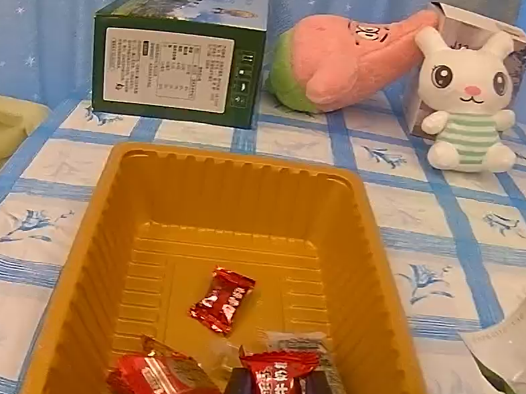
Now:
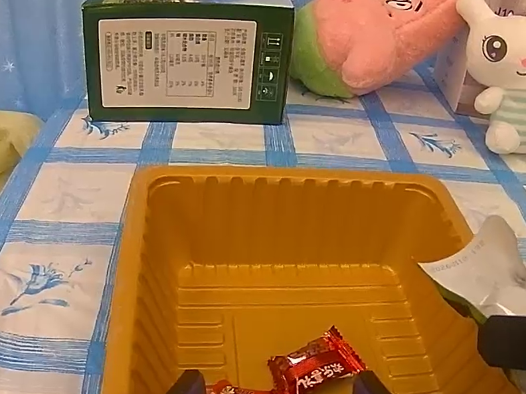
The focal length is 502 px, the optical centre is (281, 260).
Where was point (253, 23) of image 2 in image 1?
[231, 41]
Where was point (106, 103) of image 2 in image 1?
[106, 97]
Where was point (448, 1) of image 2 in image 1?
[409, 34]
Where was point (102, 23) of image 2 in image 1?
[110, 30]
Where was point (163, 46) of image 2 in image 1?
[157, 54]
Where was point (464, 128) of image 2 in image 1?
[415, 146]
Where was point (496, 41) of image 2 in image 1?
[443, 70]
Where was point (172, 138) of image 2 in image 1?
[156, 130]
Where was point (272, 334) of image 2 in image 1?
[202, 278]
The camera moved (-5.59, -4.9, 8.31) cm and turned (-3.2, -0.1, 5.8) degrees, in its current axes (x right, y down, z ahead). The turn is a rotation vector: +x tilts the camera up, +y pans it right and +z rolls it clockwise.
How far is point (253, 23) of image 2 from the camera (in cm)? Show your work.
Match in image 1: (231, 41)
Lens distortion: too large to triangulate
Depth by eye ≈ 43.5 cm
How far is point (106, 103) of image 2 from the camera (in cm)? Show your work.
Match in image 1: (106, 97)
Lens distortion: too large to triangulate
Depth by eye ≈ 47.3 cm
